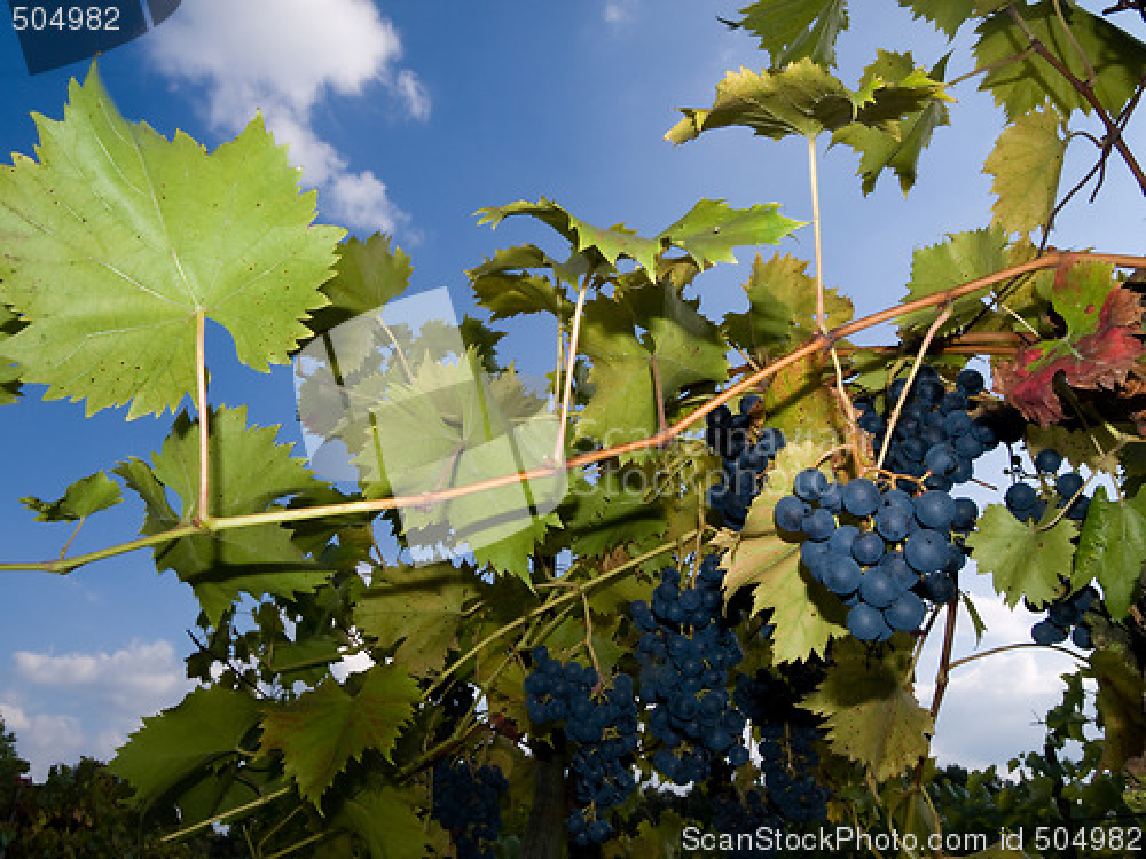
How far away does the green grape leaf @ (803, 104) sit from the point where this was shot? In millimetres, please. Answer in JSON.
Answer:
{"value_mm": 548}
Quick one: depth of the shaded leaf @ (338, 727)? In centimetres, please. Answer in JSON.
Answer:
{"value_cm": 72.8}
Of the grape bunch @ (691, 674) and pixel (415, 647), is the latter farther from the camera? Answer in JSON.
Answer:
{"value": true}
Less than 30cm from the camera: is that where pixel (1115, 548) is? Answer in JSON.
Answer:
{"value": false}
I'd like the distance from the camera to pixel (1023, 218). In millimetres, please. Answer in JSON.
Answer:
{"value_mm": 782}
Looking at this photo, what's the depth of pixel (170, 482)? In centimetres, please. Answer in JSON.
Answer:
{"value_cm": 63.6}
